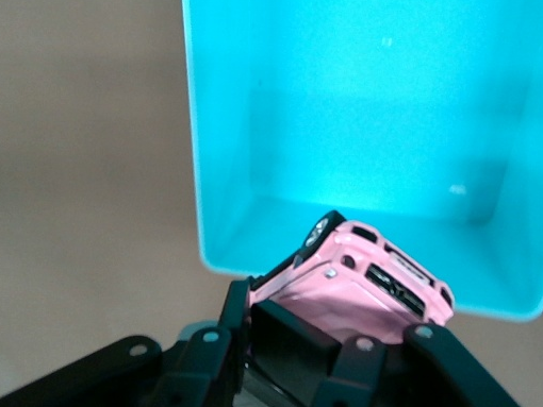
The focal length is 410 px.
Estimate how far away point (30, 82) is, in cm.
39.7
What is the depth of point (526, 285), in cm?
29.0
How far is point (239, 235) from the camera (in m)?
0.34
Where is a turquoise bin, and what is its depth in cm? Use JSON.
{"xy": [406, 64], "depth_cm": 32.3}
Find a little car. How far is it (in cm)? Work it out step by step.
Position in the image: (349, 282)
Opposite edges: (292, 256), (445, 321)
Size in the image = √((445 - 292)² + (321 - 256)²) = 166 px
True size ≈ 5.9 cm
Depth = focal length · true size / size in the image = 410 · 5.9 / 166 = 14.6 cm
